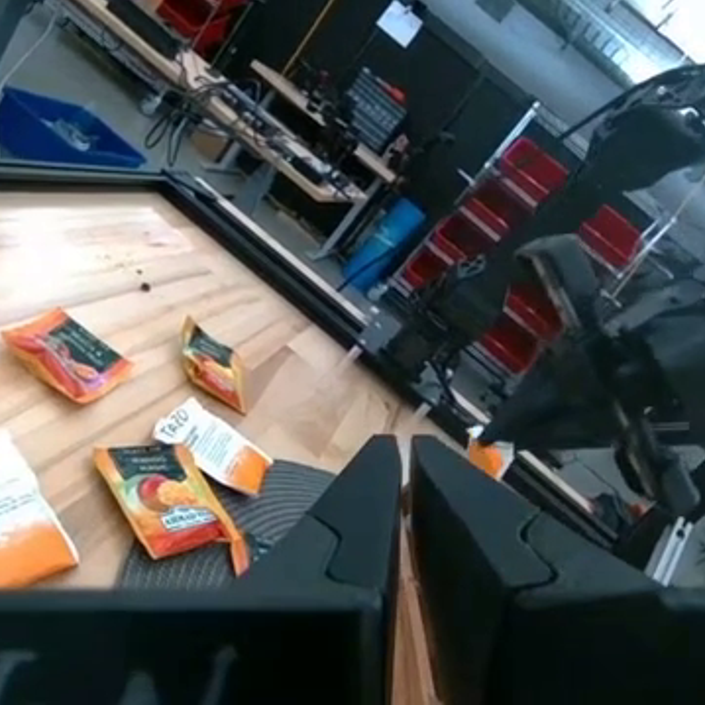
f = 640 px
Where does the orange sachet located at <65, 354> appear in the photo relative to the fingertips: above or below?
Above.

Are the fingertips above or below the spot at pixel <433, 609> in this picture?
Above.

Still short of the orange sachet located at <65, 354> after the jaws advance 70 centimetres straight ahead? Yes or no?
No.

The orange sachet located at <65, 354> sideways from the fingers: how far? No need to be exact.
Left: 19 centimetres.

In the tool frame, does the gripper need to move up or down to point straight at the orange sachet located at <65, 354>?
Down.

